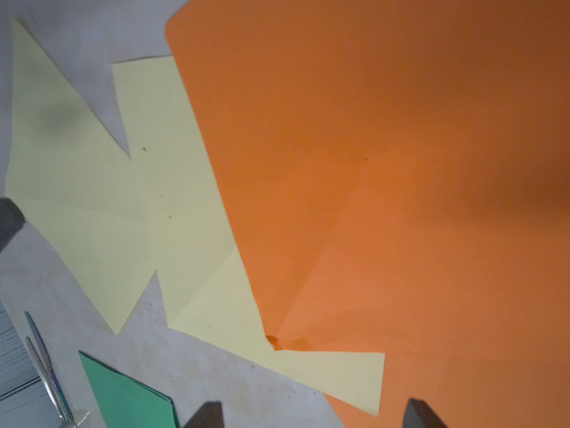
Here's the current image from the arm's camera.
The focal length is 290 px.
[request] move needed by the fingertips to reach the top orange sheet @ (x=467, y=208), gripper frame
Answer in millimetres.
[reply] 64 millimetres right, 45 millimetres up and 53 millimetres forward, relative to the hand.
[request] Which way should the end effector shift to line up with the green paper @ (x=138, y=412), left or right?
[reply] left
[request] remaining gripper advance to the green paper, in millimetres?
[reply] Approximately 177 millimetres.
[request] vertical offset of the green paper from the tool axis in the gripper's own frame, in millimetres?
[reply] Move 264 millimetres down.
